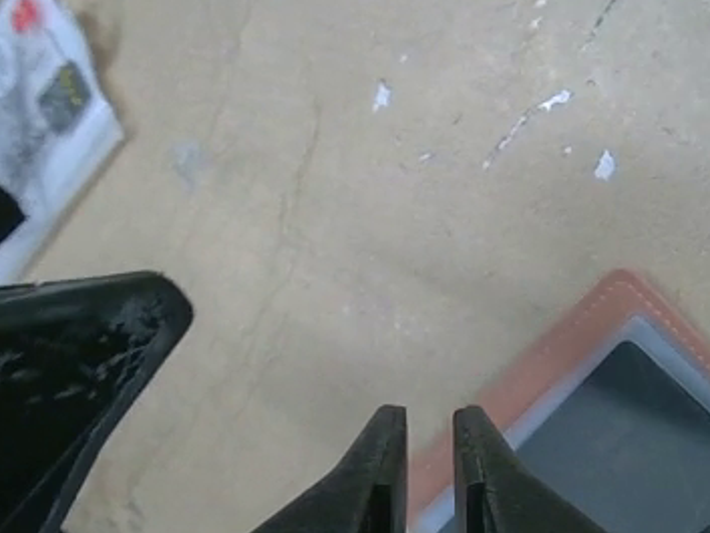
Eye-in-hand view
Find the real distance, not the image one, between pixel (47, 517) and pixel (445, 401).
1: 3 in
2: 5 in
2: 5 in
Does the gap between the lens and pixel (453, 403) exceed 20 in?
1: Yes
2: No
2: No
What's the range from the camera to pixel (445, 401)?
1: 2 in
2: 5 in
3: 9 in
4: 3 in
3: 9 in
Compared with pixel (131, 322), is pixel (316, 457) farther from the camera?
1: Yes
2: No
1: Yes
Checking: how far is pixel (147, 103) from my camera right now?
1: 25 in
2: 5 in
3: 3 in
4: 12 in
4: 12 in
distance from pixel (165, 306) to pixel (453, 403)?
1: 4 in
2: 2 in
1: 4 in
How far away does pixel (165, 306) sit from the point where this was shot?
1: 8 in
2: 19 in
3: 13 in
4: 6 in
4: 6 in
